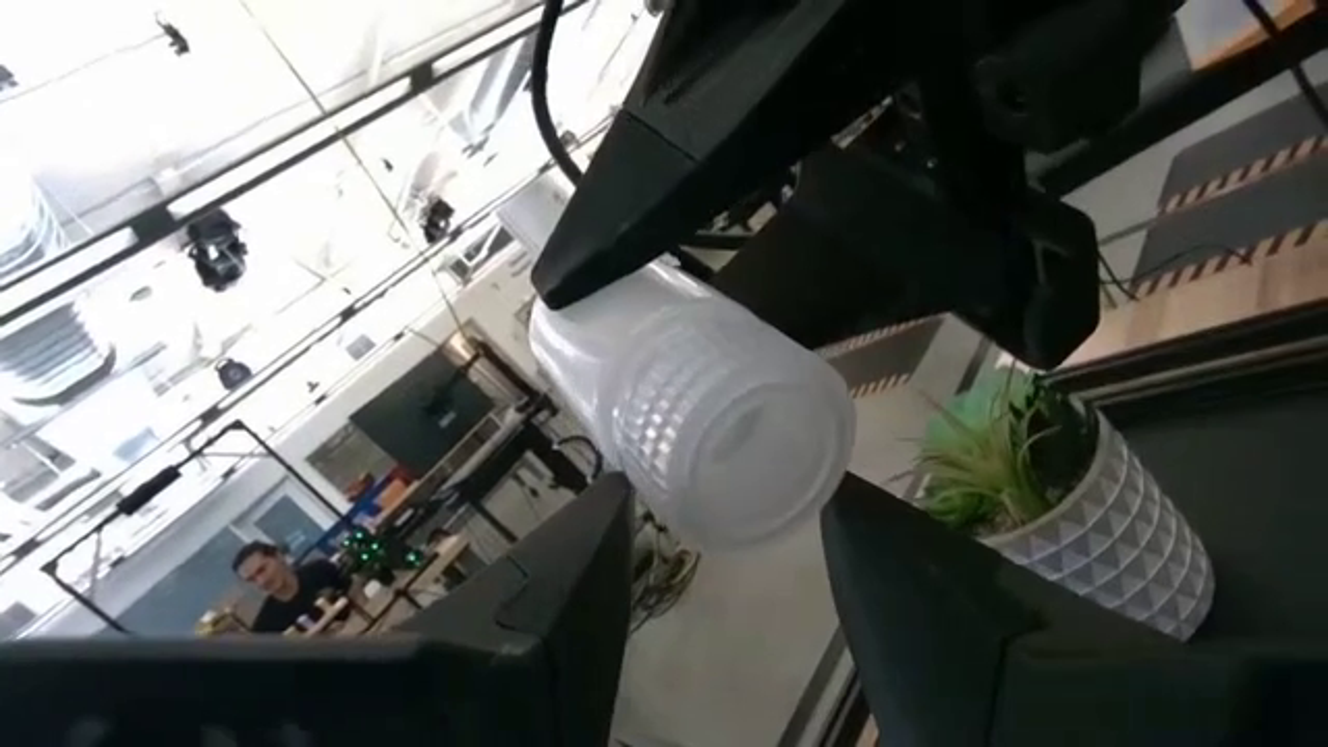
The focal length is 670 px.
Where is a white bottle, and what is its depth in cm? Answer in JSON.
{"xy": [712, 405], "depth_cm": 9.1}
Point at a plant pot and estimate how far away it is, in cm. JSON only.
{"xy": [1113, 546], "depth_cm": 37.4}
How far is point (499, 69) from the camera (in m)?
4.170
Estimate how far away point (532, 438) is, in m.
3.390
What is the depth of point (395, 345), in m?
4.561
